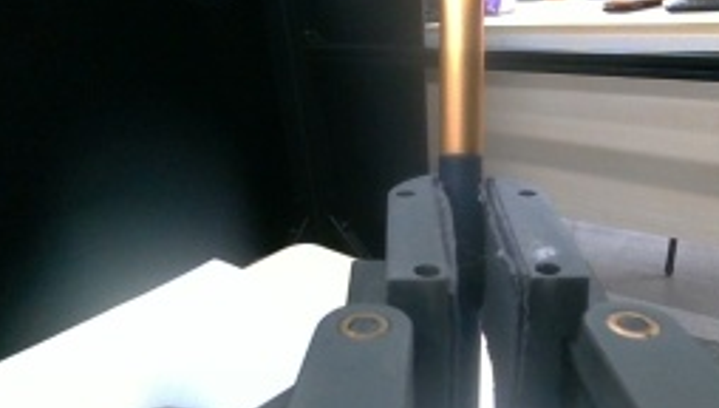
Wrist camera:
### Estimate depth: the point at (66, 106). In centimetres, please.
roughly 128.0 cm

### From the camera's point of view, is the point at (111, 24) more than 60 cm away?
yes

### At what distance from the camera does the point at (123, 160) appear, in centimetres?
roughly 137.7 cm

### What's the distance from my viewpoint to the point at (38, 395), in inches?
roughly 17.2 in

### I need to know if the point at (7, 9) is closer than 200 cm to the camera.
yes

